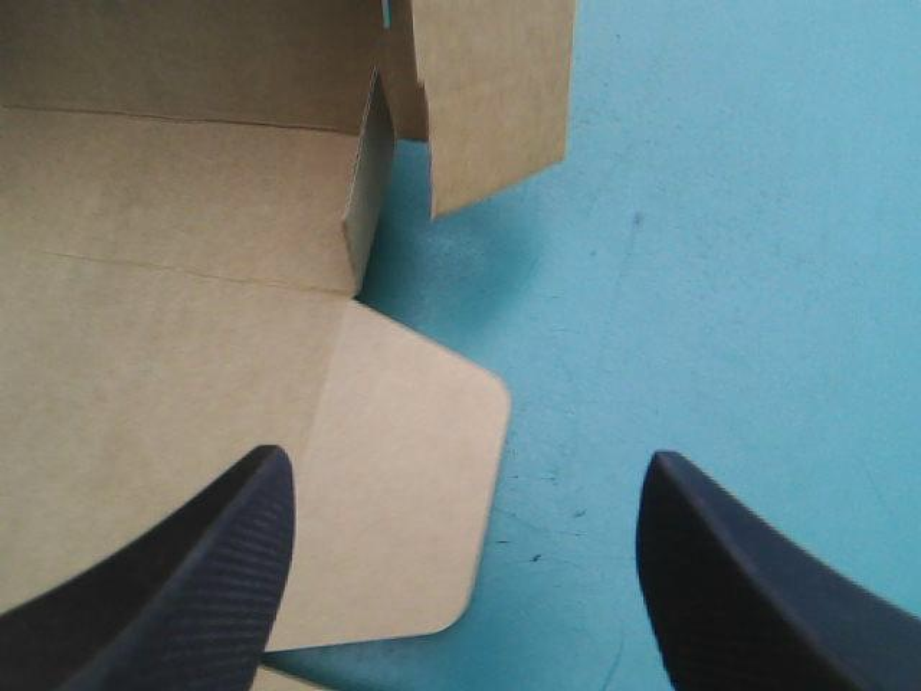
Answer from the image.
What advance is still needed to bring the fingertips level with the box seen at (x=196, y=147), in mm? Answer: approx. 369 millimeters
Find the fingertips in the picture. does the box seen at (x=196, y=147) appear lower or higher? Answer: higher
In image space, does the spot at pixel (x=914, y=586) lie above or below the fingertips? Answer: below
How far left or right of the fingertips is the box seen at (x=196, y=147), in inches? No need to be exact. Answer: left 7 inches
